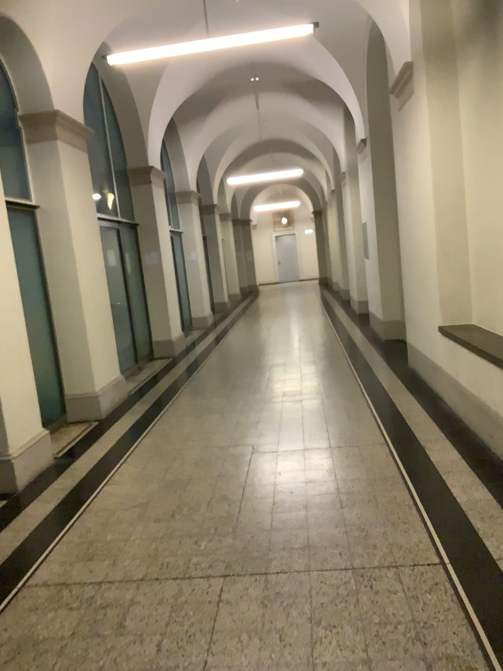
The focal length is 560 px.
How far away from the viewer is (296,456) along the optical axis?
13.4 ft

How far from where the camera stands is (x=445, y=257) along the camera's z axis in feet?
16.1

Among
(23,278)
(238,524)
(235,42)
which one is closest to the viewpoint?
(238,524)

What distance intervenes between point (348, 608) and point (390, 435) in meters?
2.11

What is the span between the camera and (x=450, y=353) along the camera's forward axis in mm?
4574

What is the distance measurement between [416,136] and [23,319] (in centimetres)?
364

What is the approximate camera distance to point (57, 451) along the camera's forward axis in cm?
467

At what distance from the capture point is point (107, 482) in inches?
155

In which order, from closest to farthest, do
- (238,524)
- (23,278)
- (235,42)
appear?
1. (238,524)
2. (235,42)
3. (23,278)

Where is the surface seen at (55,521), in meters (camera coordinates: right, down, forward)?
(-1.19, 1.17, 3.41)

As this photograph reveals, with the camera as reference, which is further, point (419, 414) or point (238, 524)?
point (419, 414)

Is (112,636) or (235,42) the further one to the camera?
(235,42)

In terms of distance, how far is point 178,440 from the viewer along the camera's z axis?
4715mm

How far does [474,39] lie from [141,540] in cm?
402

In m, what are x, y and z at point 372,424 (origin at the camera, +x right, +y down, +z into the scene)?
(0.99, 0.79, 4.58)

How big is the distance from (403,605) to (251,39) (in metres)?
3.64

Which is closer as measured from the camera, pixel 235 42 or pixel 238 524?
pixel 238 524

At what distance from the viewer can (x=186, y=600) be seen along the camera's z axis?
2.49 metres

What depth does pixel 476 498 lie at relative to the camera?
124 inches

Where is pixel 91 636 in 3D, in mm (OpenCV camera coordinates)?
(-653, 1270, 2312)

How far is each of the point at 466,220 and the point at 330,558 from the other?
3210 millimetres

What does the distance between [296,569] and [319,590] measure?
0.20 meters

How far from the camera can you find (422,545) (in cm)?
274
